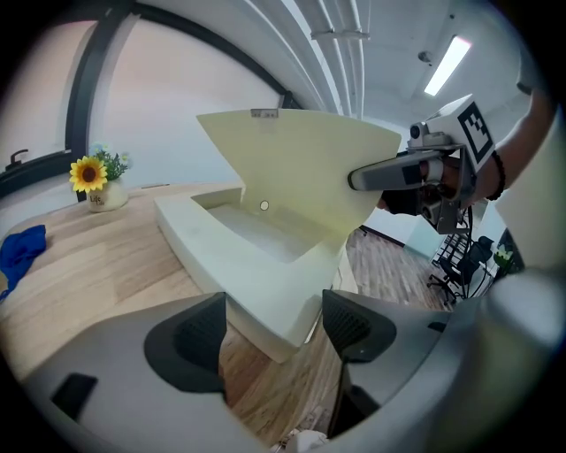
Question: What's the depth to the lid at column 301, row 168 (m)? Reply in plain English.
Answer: Close to 0.178 meters.

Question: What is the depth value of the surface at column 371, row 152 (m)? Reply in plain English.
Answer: It's about 0.112 meters away.

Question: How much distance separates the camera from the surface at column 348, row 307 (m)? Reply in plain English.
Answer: I'd say 0.061 meters.

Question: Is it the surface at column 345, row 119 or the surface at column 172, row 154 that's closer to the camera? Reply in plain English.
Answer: Pretty sure it's the surface at column 345, row 119.

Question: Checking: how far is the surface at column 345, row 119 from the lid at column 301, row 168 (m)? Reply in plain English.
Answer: Close to 0.086 meters.

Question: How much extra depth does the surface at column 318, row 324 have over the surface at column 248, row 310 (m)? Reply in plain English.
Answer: Around 0.063 meters, I think.

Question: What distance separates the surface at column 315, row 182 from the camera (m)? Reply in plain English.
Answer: 0.182 meters.

